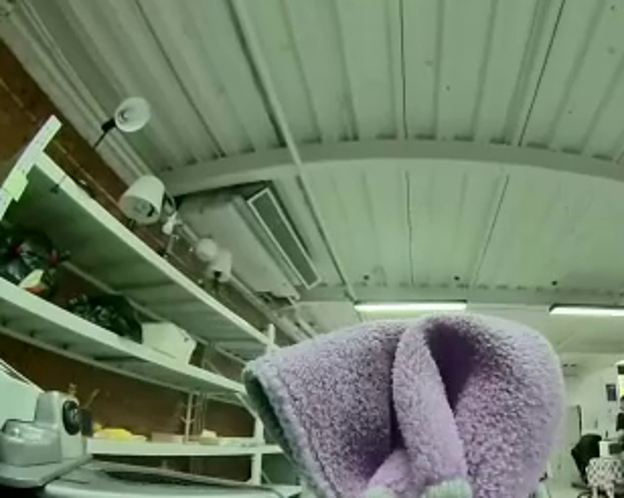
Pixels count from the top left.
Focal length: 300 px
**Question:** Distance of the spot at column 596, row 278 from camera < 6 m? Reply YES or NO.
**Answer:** YES

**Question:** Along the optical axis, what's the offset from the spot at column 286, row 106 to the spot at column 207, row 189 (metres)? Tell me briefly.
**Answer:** Something like 0.52 m.

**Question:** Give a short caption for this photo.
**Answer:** Folded cloth in a workshop with shelves

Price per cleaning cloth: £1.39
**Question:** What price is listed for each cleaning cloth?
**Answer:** £1.39

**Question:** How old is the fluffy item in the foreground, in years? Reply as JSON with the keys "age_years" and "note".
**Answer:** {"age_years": null, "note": "The photo can't show how old it is."}

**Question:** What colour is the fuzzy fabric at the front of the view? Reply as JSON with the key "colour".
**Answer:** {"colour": "light purple"}

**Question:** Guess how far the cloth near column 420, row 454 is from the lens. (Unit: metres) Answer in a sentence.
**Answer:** It's about 0.06 m away.

